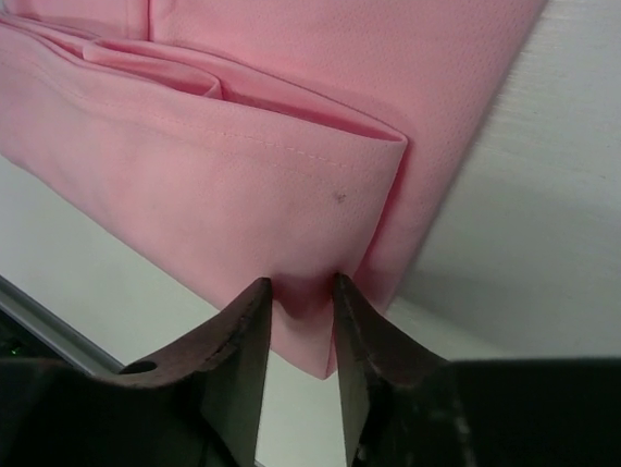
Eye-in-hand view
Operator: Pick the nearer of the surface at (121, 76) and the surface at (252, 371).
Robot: the surface at (252, 371)
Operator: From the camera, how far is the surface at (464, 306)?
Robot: approximately 13.7 cm
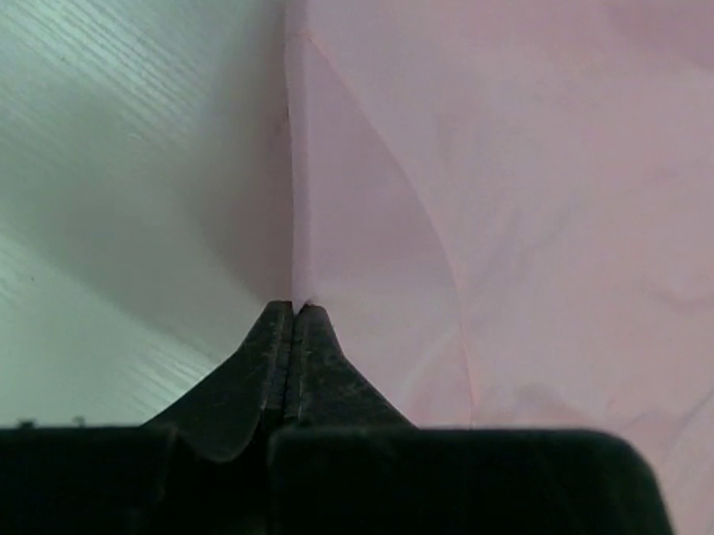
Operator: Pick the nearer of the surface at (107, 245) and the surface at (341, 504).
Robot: the surface at (341, 504)
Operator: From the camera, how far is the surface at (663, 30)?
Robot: approximately 30.7 cm
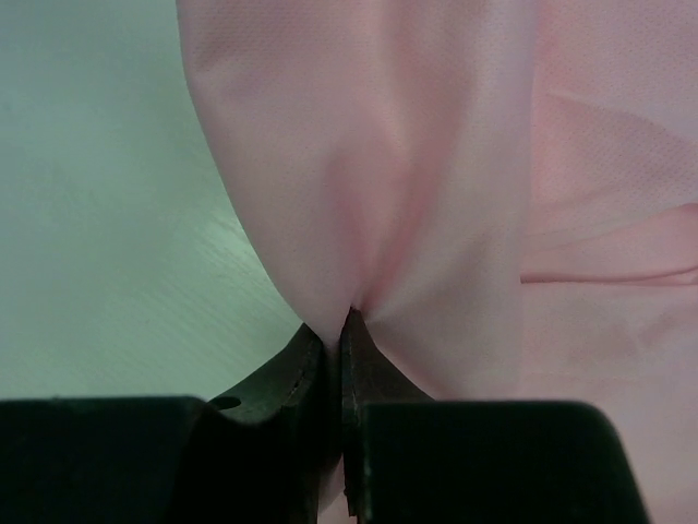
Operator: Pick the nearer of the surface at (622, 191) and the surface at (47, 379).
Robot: the surface at (622, 191)
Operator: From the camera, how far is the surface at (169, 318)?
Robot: approximately 16.7 cm
